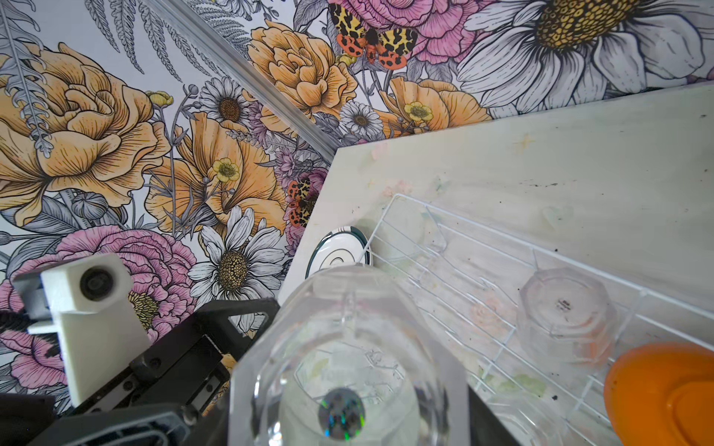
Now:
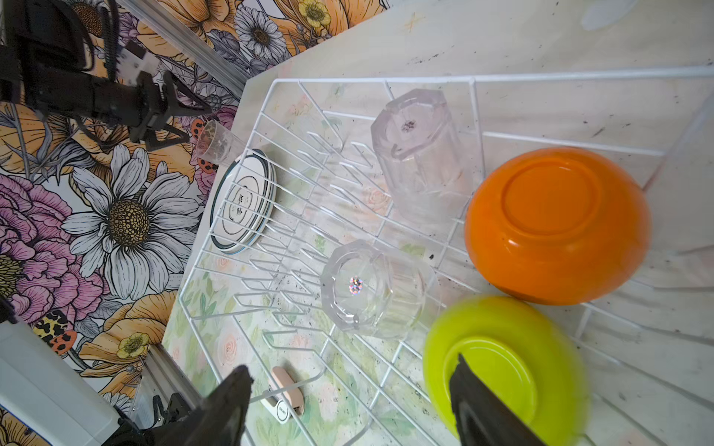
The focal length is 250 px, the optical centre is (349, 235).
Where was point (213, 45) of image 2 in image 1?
[315, 121]
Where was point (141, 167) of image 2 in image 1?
[247, 224]
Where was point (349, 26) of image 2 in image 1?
[450, 125]
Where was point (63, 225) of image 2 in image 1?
[188, 273]
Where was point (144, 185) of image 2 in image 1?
[248, 239]
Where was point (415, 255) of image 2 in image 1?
[535, 389]
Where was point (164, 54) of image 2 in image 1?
[276, 130]
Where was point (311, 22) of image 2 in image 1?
[412, 117]
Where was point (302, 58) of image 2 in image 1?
[398, 145]
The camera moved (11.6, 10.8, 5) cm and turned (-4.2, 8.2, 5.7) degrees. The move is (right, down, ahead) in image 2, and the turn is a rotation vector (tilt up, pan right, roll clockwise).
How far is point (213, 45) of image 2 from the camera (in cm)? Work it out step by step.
In image 1: (315, 121)
Lens distortion: small, but non-square pixels can throw off triangulation
Depth: about 65.7 cm
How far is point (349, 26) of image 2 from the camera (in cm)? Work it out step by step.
In image 1: (450, 125)
Lens distortion: small, but non-square pixels can throw off triangulation
Depth: about 50.3 cm
